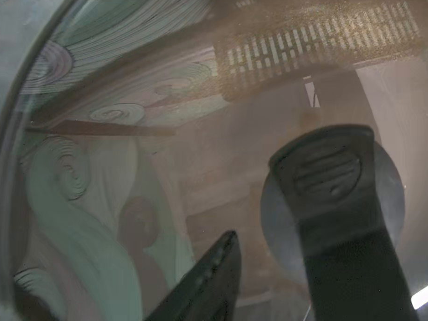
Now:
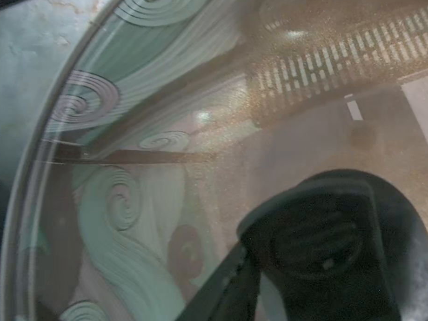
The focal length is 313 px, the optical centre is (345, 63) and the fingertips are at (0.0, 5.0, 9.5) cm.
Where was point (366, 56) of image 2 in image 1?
[333, 41]
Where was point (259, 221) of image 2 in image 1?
[288, 152]
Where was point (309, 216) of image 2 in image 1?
[326, 151]
